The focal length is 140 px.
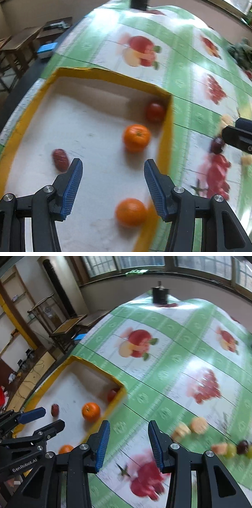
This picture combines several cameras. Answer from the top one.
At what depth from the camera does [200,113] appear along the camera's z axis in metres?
0.240

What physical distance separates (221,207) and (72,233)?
169 millimetres

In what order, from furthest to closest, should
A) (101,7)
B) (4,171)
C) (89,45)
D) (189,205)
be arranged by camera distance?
(101,7)
(89,45)
(4,171)
(189,205)

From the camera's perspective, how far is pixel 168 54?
11.07 inches

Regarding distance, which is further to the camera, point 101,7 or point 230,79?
point 230,79

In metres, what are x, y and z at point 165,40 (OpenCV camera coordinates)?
(0.099, -0.202, 0.286)

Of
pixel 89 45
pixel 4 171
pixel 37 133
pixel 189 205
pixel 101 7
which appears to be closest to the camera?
pixel 189 205

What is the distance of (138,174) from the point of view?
7.09 inches

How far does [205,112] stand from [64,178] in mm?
256

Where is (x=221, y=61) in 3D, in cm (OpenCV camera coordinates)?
(30.6, -20.3, 34.2)

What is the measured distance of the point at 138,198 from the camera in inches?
6.57

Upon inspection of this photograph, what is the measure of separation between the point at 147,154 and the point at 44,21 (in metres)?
1.579

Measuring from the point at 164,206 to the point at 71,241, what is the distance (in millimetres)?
148

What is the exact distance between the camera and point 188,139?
0.702 feet

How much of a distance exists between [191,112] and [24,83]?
12.79 inches

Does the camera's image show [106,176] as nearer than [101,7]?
Yes

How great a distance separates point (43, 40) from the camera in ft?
2.610

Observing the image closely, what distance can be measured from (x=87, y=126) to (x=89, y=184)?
81mm

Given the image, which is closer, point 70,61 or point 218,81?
point 70,61

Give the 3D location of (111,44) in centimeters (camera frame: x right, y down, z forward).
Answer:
(-2.6, -16.1, 25.0)

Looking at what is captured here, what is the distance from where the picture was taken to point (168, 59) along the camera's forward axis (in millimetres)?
279

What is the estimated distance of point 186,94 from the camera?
0.254 metres

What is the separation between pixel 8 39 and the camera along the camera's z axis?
0.773 m
